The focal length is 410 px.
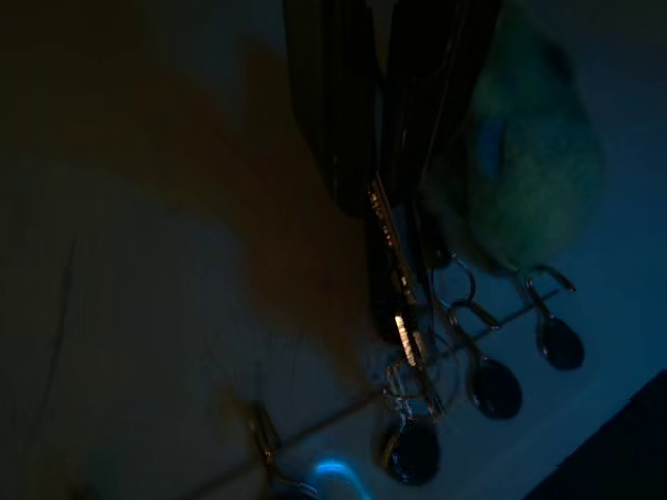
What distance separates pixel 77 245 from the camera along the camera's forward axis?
115mm

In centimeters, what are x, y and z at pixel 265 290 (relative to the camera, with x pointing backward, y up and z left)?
(-13.0, -1.1, 2.2)

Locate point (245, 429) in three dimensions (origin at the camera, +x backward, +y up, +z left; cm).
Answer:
(-11.3, -4.7, 2.4)

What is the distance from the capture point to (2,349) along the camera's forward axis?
0.10 metres

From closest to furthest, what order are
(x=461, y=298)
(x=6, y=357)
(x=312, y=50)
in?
(x=312, y=50) → (x=6, y=357) → (x=461, y=298)

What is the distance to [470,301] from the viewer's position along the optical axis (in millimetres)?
156

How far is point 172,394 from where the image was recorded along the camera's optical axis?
0.359ft

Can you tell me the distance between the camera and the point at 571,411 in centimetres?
15.5

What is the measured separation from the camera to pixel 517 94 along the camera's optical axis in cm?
13.3

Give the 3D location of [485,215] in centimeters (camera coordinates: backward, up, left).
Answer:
(-13.8, 1.4, -5.1)

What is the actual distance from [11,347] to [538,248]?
0.514ft

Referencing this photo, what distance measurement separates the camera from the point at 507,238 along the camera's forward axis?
5.46 inches

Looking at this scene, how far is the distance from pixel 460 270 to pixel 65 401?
0.435ft

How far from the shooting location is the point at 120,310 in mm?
113

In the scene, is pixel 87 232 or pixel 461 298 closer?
pixel 87 232

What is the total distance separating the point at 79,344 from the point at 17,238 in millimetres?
34

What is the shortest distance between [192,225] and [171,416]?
5.6cm

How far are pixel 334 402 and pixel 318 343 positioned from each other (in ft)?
0.06

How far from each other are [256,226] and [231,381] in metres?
0.05

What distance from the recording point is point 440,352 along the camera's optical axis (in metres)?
0.14

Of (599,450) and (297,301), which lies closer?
(297,301)

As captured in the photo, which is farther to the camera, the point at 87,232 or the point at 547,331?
the point at 547,331

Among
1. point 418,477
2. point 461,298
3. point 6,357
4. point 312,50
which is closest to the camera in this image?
point 312,50
